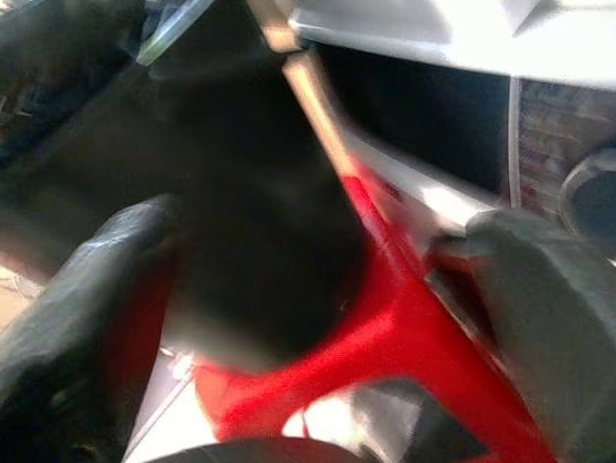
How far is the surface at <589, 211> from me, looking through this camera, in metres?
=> 0.173m
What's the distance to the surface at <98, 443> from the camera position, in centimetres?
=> 6.4cm
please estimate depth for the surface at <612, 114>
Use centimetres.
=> 15.5cm
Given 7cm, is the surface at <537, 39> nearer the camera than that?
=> No
